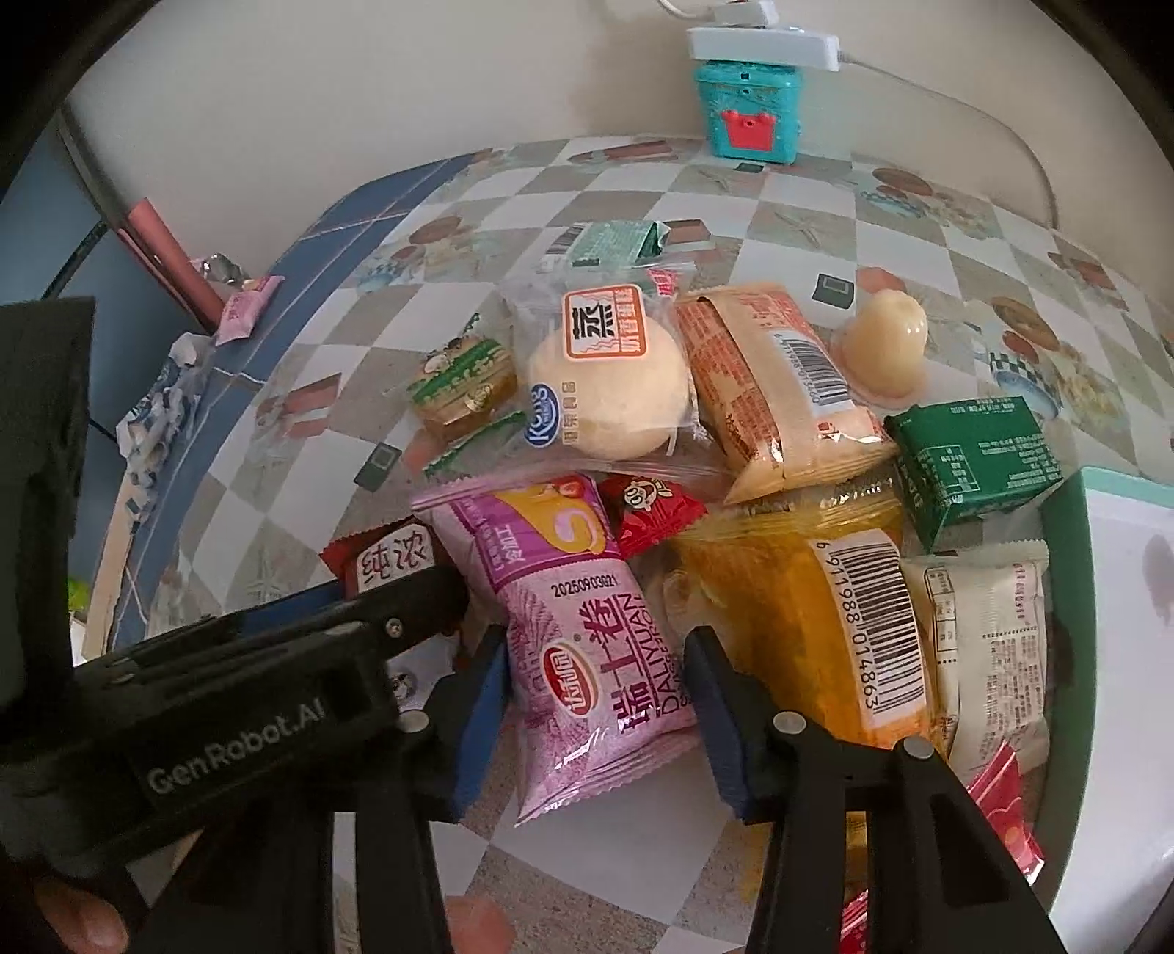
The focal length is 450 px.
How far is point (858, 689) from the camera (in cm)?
8.2
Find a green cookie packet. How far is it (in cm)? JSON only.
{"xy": [972, 459], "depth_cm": 11.2}
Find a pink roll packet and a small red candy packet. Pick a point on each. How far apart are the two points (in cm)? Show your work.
Pink roll packet: at (601, 697), depth ≈ 10.1 cm
Small red candy packet: at (650, 511), depth ≈ 13.9 cm
Offset in the image plane ≈ 4.7 cm
Depth offset = 13.9 - 10.1 = 3.8 cm
Total distance = √(offset in the image plane² + depth offset²) = √(4.7² + 3.8²) = 6.0 cm
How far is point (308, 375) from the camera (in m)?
0.256
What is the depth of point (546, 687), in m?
0.101
